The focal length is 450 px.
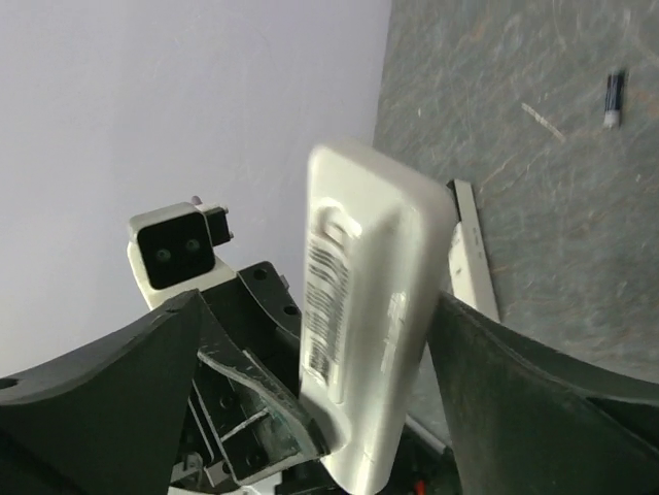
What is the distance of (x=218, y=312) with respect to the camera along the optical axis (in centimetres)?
24.5

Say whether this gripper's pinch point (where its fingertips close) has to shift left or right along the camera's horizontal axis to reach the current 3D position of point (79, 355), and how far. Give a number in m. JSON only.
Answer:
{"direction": "left", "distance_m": 0.046}

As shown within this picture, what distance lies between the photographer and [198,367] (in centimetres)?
22.1

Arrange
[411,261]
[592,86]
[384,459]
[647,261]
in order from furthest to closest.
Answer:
[592,86] → [647,261] → [384,459] → [411,261]

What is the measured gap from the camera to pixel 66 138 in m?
0.631

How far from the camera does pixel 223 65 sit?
0.694m

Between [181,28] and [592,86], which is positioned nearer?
[592,86]

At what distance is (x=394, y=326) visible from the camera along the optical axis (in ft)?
0.396

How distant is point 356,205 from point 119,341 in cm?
6.4

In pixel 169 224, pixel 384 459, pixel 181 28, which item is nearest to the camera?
pixel 384 459

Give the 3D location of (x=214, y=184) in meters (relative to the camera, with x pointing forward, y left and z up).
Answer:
(0.700, 0.182, 0.100)

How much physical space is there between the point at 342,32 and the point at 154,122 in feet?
1.128

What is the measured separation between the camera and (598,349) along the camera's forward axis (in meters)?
0.306

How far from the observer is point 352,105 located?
75.8cm

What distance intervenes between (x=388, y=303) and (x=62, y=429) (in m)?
0.078

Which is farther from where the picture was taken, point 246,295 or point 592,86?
point 592,86

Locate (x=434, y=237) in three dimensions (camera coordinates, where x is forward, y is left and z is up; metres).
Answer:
(0.103, -0.024, 0.002)

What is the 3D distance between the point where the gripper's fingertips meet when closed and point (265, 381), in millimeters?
56

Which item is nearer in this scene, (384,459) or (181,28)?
(384,459)

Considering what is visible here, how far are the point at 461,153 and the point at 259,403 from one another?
38.4cm

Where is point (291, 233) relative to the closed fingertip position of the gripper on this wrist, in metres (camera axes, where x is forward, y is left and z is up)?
(0.594, 0.057, 0.041)

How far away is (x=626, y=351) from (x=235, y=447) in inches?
9.82

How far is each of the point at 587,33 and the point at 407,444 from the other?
1.376 feet

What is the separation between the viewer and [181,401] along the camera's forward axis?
0.412 ft

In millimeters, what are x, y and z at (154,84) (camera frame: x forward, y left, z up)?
(664, 265, 247)

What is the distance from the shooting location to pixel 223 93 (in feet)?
2.283

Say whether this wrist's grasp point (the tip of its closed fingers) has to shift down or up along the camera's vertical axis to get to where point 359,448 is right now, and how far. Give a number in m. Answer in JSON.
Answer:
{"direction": "down", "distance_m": 0.049}
